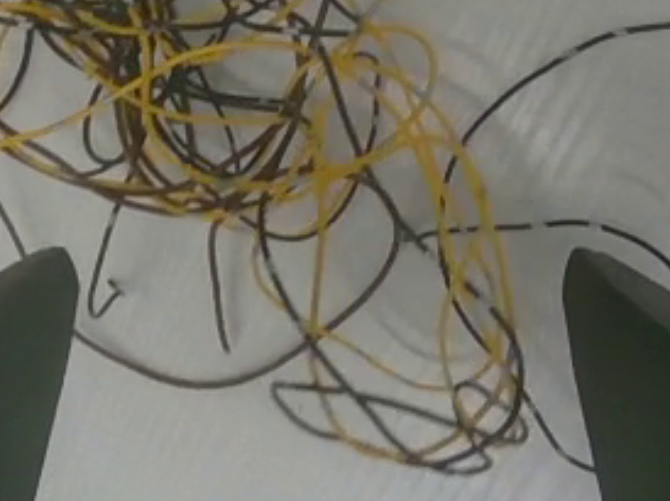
What depth does the camera see pixel (306, 179) at?
That's 25.4 cm.
If you measured from the camera, would pixel (360, 431) or pixel (658, 382) be closer?
The nearer one is pixel (658, 382).
Between pixel (360, 431) and pixel (558, 50), how far is it?
11.2 cm or so.
